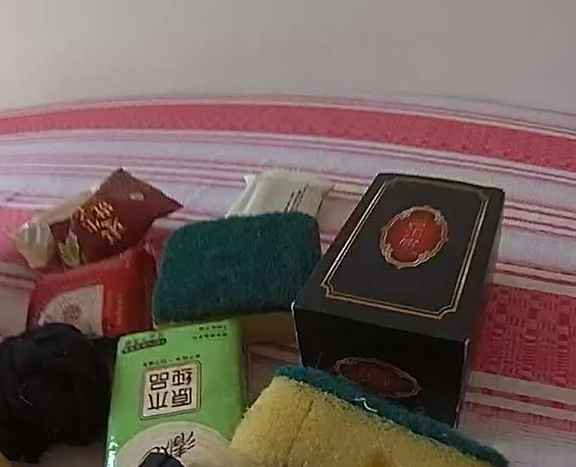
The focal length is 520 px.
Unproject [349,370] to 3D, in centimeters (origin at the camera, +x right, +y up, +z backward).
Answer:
(2.1, -4.7, -17.6)

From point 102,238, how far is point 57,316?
0.186 feet

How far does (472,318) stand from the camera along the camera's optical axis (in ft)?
0.51

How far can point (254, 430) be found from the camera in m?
0.13

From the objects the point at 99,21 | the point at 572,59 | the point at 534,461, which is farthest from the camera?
the point at 99,21

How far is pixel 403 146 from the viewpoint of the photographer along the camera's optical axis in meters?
0.34

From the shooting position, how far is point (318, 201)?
0.916 feet

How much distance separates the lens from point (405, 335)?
6.15 inches

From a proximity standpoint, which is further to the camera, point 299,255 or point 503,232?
point 503,232

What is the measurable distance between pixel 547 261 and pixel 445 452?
0.15m

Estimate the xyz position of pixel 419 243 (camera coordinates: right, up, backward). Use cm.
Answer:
(4.8, -0.3, -18.6)

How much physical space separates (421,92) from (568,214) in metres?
0.19

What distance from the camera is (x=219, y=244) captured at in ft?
0.75

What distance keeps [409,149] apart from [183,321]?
20.4 cm

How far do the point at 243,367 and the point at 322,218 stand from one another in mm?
120

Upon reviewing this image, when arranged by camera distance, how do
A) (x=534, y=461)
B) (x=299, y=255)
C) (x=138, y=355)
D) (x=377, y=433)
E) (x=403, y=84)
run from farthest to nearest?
(x=403, y=84)
(x=299, y=255)
(x=138, y=355)
(x=534, y=461)
(x=377, y=433)

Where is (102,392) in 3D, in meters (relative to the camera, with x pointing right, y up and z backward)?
(-0.070, -0.055, -0.178)

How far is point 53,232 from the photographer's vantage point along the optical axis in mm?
278

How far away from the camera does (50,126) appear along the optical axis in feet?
1.67

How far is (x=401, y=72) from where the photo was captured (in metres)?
0.41

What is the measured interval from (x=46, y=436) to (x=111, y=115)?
14.64 inches

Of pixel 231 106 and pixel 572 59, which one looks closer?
pixel 572 59

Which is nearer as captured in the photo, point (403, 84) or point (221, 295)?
point (221, 295)
